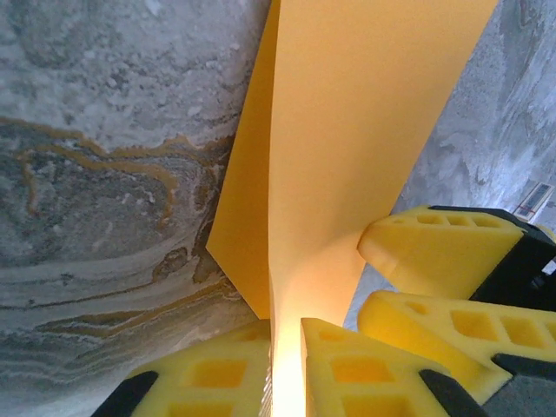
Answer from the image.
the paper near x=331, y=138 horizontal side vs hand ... Right.
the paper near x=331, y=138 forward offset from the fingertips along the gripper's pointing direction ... 0.032 metres.
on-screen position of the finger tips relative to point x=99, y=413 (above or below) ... Above.
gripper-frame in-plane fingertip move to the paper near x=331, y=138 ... Right by 0.013 metres; up by 0.047 metres.
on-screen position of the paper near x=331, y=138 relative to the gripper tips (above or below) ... Above.
